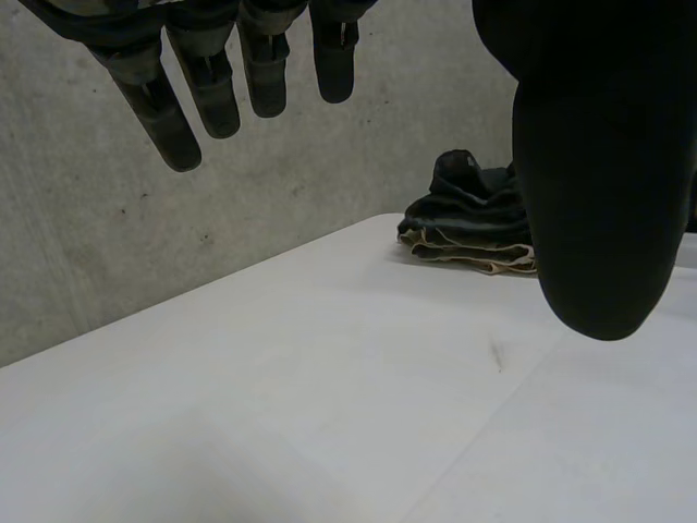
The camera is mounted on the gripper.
The stacked dark garment at 468,196 has a depth from the camera of 58.5 cm.
The camera depth at the spot at 276,474 is 30.6 cm.
Of the spot at 170,205 and the spot at 631,447, the one nearer the lens is the spot at 631,447.
The camera is separated from the spot at 19,392 by 48.2 cm.
The photo places the spot at 481,100 at a depth of 124.3 cm.
A straight line from the spot at 170,205 to the spot at 338,201 would be 35.7 cm long.
The camera is separated from the spot at 342,149 by 90.4 cm.
